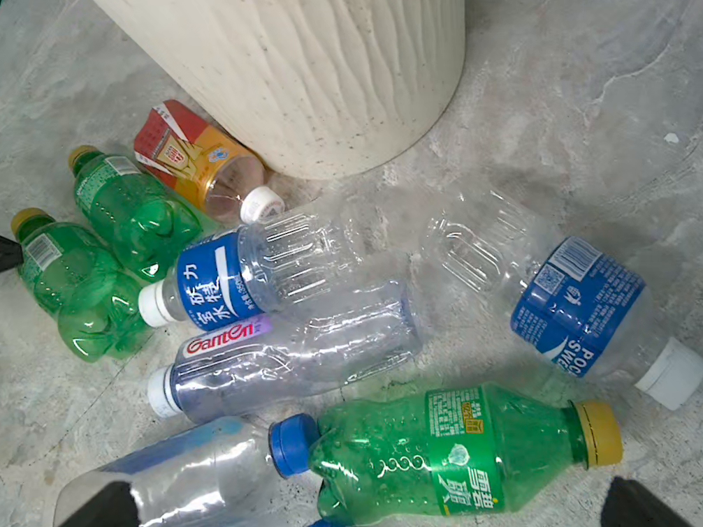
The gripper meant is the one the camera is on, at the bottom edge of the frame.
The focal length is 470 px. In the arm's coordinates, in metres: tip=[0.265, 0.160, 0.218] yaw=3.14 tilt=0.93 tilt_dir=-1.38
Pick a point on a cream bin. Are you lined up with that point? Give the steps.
Cream bin: at (295, 9)
Spot straight below the gripper: (442, 487)
Offset right in the picture ≈ -0.046 m
Offset up in the picture ≈ 0.200 m
Picture right, in the arm's axes = (cos(yaw), sin(yaw)) = (cos(3.14), sin(3.14)) = (-1.000, 0.002)
Picture up, in the arm's axes = (-sin(yaw), cos(yaw)) = (-0.002, -1.000)
Move = offset right * picture right + offset up * picture up = -0.046 * (-1.000, 0.002) + 0.200 * (-0.002, -1.000) = (0.046, -0.200) m
Target = tip + move = (0.265, 0.160) + (0.046, -0.200) = (0.311, -0.040) m
Length of the move = sqrt(0.046^2 + (-0.200)^2) = 0.205 m
Lined up (within 0.02 m)? 0.205 >= 0.02, so no
